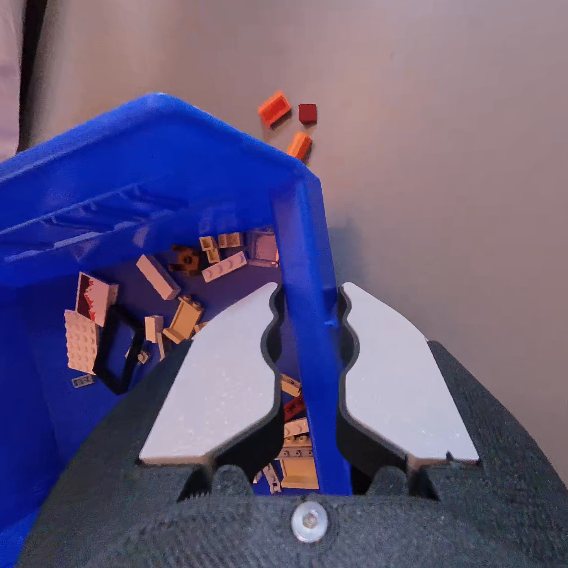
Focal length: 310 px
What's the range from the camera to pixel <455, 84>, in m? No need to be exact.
0.14 meters.
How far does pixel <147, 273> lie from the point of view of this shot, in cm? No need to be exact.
21 centimeters.
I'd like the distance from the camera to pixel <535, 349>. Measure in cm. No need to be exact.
13 centimeters.
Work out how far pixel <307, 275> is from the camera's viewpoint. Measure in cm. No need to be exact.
12 centimeters.
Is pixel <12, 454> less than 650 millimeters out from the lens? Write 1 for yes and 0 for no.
1
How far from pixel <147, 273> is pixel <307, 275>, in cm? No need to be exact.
13 centimeters.
